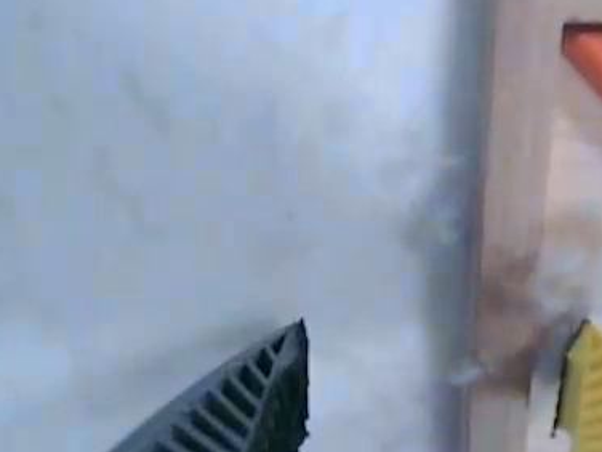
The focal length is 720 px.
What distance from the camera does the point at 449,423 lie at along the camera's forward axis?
12.7cm

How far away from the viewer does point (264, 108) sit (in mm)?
117

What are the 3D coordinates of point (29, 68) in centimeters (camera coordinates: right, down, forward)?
(-4.3, -2.5, 11.8)

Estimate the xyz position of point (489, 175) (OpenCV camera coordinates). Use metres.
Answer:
(0.030, -0.008, 0.112)

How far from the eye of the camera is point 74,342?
5.02 inches

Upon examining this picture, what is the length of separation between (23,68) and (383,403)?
81 mm

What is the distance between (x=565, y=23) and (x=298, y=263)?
5.7 cm

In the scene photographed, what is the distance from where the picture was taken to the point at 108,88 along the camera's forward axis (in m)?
0.118

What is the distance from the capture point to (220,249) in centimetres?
12.2

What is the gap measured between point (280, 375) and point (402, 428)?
0.031 meters

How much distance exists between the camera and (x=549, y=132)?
11.1 centimetres

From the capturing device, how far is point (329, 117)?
116mm

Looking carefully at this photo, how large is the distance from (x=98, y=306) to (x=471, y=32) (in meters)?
0.077

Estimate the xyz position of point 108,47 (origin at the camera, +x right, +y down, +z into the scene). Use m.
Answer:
(-0.030, -0.028, 0.116)

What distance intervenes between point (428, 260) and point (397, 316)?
1.1cm

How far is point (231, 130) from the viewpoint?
0.387 feet

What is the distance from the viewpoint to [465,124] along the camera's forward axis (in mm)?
115
